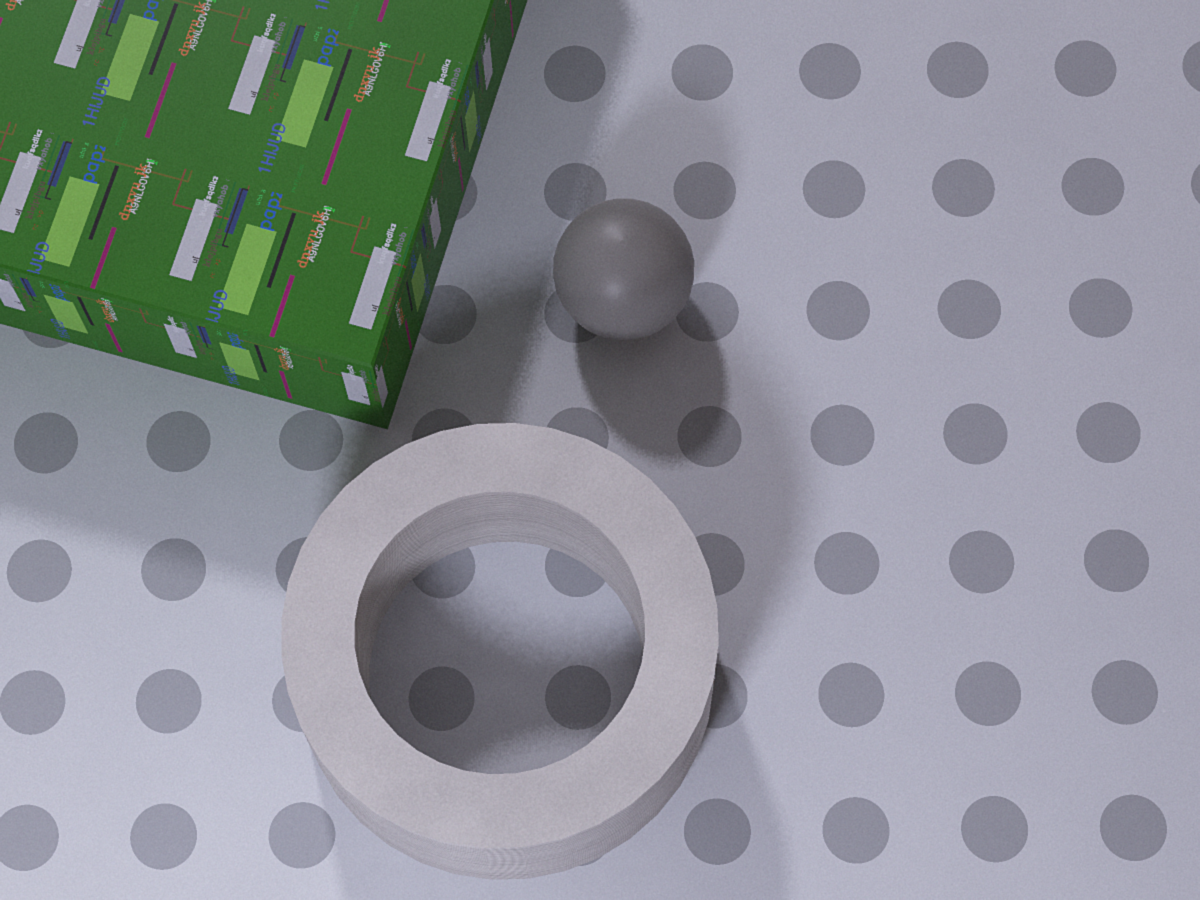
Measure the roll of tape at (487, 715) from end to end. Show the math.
True size ≈ 12.1 cm
Edges: (466, 875), (528, 425)
Apparent size = √((528 − 466)² + (875 − 425)²) = 454 px
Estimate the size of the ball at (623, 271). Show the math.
True size ≈ 3.9 cm
Edges: (623, 198), (623, 339)
Apparent size = 339 − 198 = 141 px
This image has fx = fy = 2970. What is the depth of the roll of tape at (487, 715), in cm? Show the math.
Depth = focal length × true size ÷ apparent size = 2970 × 12.1 ÷ 454 = 79.2 cm
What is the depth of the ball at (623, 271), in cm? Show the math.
Depth = focal length × true size ÷ apparent size = 2970 × 3.9 ÷ 141 = 82.1 cm
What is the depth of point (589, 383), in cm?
84.6
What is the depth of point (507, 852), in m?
0.764
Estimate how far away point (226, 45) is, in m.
0.820
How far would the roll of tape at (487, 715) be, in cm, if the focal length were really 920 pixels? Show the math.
Depth = focal length × true size ÷ apparent size = 920 × 12.1 ÷ 454 = 24.5 cm
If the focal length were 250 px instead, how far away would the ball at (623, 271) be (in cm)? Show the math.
Depth = focal length × true size ÷ apparent size = 250 × 3.9 ÷ 141 = 6.9 cm
